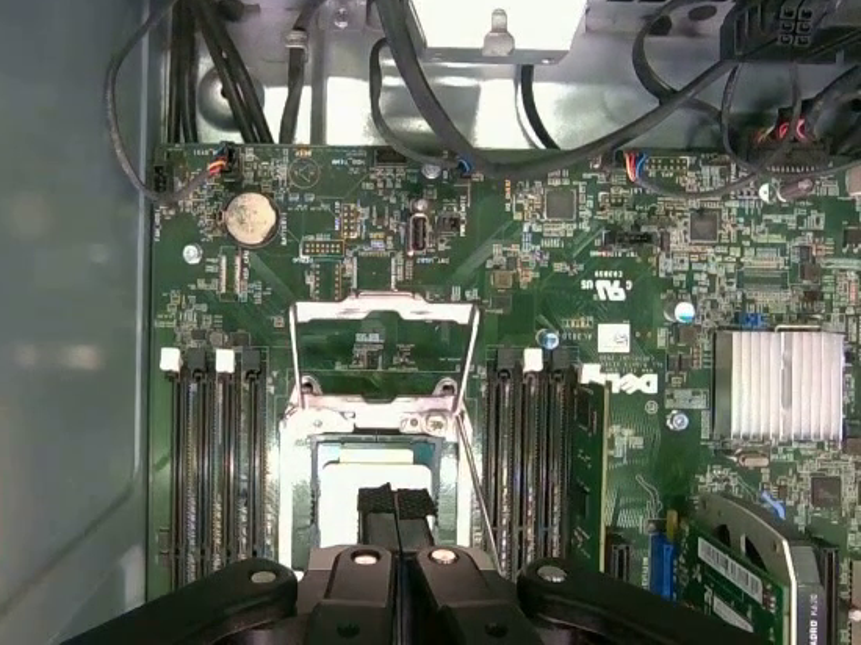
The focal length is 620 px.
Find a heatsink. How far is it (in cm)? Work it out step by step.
Location: (781, 384)
Opposite edges: (714, 386), (842, 386)
Size in pixels = 842 - 714 = 128 px
True size ≈ 4.9 cm
Distance = focal length × true size / size in pixels = 620 × 4.9 / 128 = 23.7 cm
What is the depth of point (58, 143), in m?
0.175
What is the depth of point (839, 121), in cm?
24.9
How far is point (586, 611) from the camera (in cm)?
9.7
